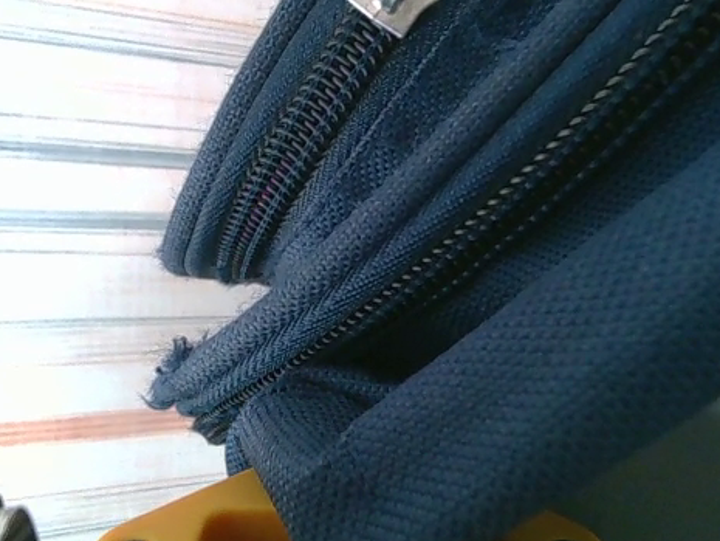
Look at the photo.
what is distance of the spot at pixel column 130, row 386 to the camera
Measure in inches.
27.0 in
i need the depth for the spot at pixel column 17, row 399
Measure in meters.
0.637 m
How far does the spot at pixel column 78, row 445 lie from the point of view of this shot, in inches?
26.4 in
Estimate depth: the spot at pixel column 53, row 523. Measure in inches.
26.5 in
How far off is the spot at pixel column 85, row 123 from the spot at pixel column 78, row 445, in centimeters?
35.3 cm
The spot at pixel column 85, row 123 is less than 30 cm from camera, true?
No
